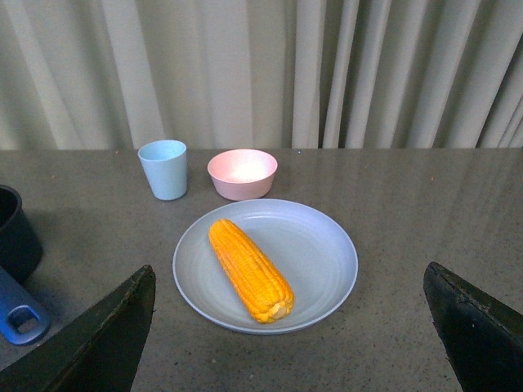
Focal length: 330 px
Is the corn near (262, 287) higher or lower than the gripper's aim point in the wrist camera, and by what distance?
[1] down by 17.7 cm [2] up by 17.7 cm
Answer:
1
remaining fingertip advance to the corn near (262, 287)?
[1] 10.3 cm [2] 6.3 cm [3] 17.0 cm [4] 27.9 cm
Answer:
3
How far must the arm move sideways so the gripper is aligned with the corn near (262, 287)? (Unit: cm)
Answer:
left by 0.8 cm
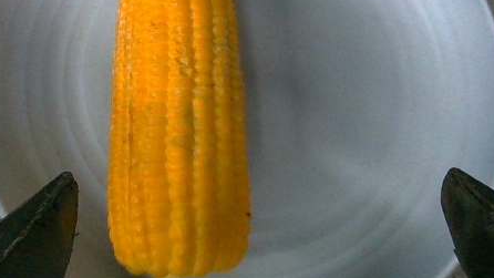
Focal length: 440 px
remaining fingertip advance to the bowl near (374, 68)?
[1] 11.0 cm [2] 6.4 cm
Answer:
1
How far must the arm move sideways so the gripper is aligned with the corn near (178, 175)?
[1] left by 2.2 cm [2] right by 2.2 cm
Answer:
1
